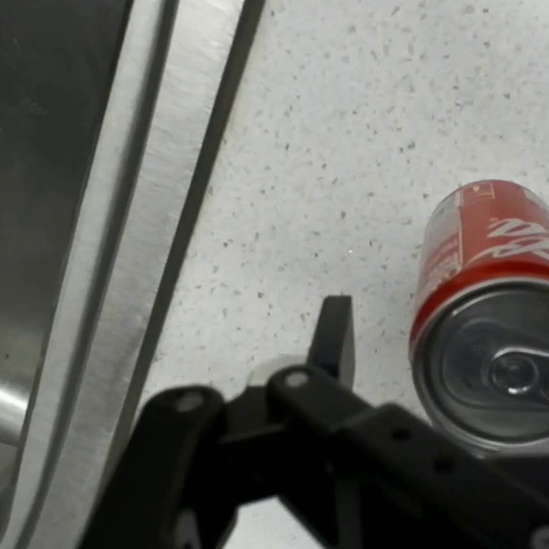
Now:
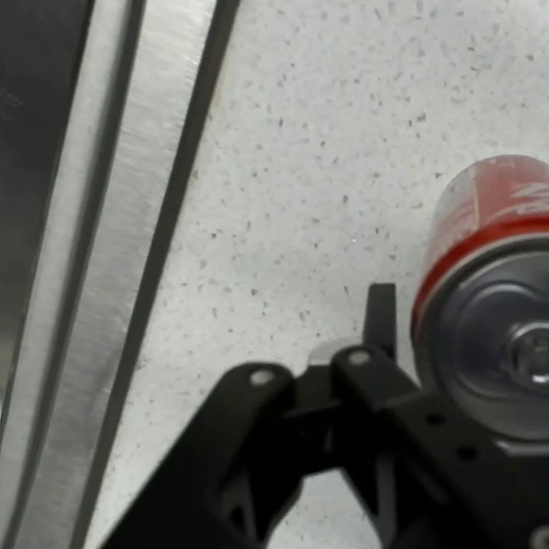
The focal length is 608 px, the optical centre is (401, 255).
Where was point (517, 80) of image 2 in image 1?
[495, 115]
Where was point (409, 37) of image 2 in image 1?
[401, 75]
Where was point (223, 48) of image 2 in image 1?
[237, 81]
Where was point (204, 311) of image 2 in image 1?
[214, 311]
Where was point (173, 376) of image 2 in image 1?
[185, 369]
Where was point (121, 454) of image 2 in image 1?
hidden
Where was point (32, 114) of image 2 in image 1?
[54, 123]
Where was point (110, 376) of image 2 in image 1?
[130, 368]
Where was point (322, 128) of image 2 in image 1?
[323, 152]
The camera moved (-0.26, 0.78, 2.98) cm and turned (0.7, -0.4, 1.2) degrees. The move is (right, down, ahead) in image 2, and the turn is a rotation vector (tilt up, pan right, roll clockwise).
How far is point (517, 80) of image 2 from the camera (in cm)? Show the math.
In image 1: (495, 115)
Lens distortion: small
Without the rotation = (495, 115) rotated by (-0.7, 0.4, -1.2) degrees = (496, 121)
Shift in y = 121 - 80 = 41 px
Pixels from centre = 121 - 255 = -134 px
Depth = (focal length × move down - pixels from centre × move ahead) / shift = (608 × 0.78 - (-134) × 2.98) / 41 = (474.24 - (-399.32)) / 41 = 873.56 / 41 = 21.3 cm
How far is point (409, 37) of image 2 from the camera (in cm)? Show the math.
In image 1: (401, 75)
Lens distortion: small
Without the rotation = (401, 75) rotated by (-0.7, 0.4, -1.2) degrees = (402, 83)
Shift in y = 83 - 37 = 46 px
Pixels from centre = 83 - 255 = -172 px
Depth = (focal length × move down - pixels from centre × move ahead) / shift = (608 × 0.78 - (-172) × 2.98) / 46 = (474.24 - (-512.56)) / 46 = 986.8 / 46 = 21.5 cm
